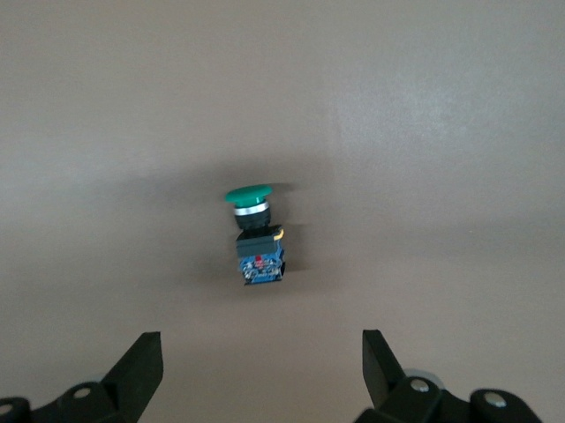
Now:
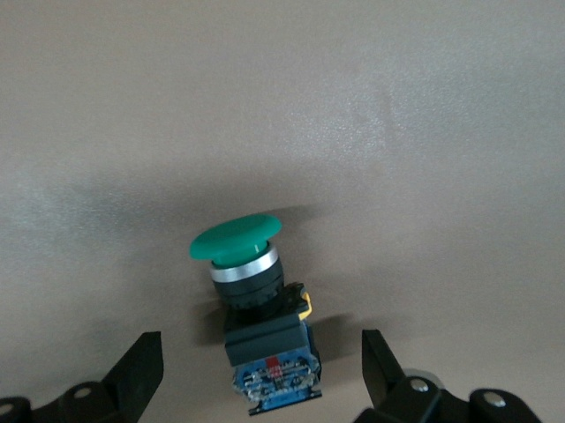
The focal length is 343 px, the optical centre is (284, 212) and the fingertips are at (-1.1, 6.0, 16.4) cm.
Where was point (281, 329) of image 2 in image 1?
[264, 242]
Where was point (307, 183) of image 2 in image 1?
[294, 170]
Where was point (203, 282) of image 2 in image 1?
[228, 215]
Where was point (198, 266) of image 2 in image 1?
[227, 207]
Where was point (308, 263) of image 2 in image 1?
[286, 215]
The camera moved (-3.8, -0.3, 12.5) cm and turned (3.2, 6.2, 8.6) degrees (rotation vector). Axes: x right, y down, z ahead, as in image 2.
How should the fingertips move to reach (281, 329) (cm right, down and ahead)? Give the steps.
Match in image 1: (264, 242)
Lens distortion: small
Without the rotation = (264, 242) rotated by (-3.2, -6.2, -8.6) degrees = (233, 267)
Shift in y = 267 − 329 = -62 px
Pixels from centre = 267 − 212 = 55 px
Depth = (focal length × move down − pixels from centre × move ahead) ÷ shift = (343 × (-0.3) − 55 × 12.5) ÷ (-62) = (-102.9 − 687.5) ÷ (-62) = -790.4 ÷ (-62) = 12.7 cm
Right of the camera = (x − centre x) × depth ÷ focal length = (281 − 284) × 12.7 ÷ 343 = -0.1 cm
Down from the camera = (y − centre y) × depth ÷ focal length = (329 − 212) × 12.7 ÷ 343 = 4.3 cm
Offset = (right, down, depth) − fingertips = (-0.1, 4.3, 12.7) − (-1.1, 6.0, 16.4) = (1.0, -1.7, -3.7) cm
Would closing now pinch that exact spot? no
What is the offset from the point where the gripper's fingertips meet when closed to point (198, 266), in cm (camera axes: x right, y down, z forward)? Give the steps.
Match in image 1: (227, 207)
Lens distortion: small
Without the rotation = (227, 207) rotated by (-3.2, -6.2, -8.6) degrees = (189, 238)
Shift in y = 238 − 266 = -28 px
Pixels from centre = 238 − 212 = 26 px
Depth = (focal length × move down − pixels from centre × move ahead) ÷ shift = (343 × (-0.3) − 26 × 12.5) ÷ (-28) = (-102.9 − 325) ÷ (-28) = -427.9 ÷ (-28) = 15.3 cm
Right of the camera = (x − centre x) × depth ÷ focal length = (198 − 284) × 15.3 ÷ 343 = -3.8 cm
Down from the camera = (y − centre y) × depth ÷ focal length = (266 − 212) × 15.3 ÷ 343 = 2.4 cm
Offset = (right, down, depth) − fingertips = (-3.8, 2.4, 15.3) − (-1.1, 6.0, 16.4) = (-2.7, -3.6, -1.1) cm
Would closing now pinch that exact spot? no
